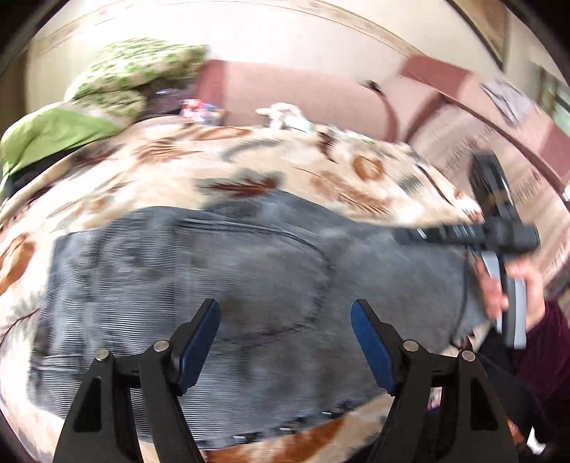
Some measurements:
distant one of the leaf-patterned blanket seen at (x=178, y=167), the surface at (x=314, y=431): The leaf-patterned blanket seen at (x=178, y=167).
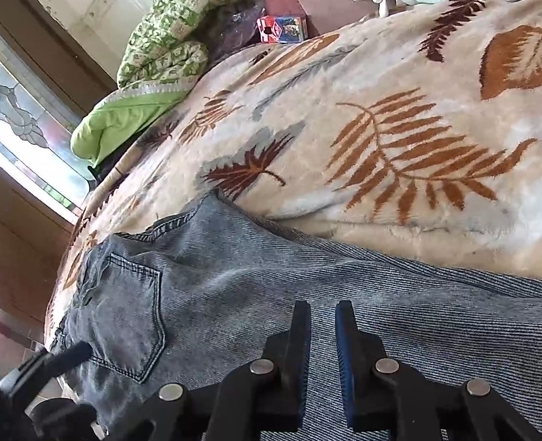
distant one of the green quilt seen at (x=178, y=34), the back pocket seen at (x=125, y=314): The green quilt.
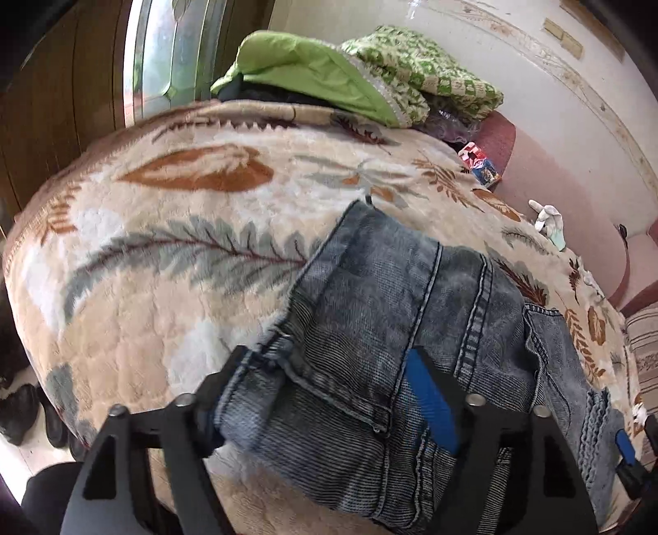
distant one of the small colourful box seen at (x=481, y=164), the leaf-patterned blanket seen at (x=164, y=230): The small colourful box.
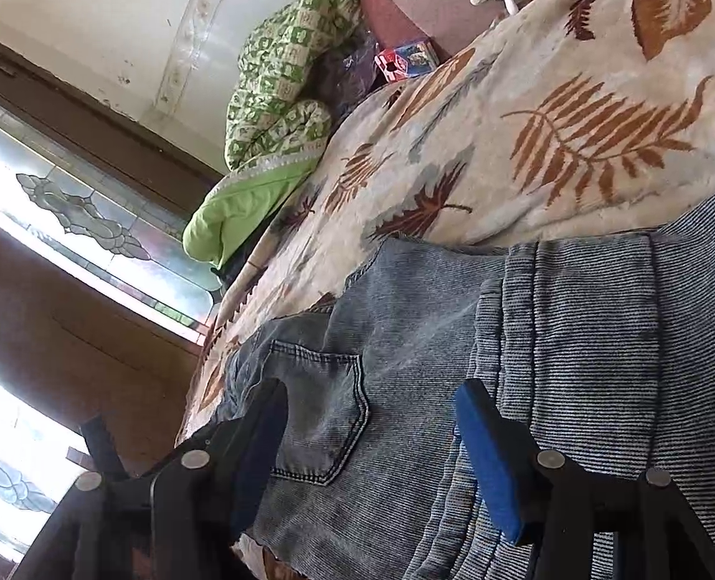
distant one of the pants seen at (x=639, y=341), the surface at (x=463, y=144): The surface at (x=463, y=144).
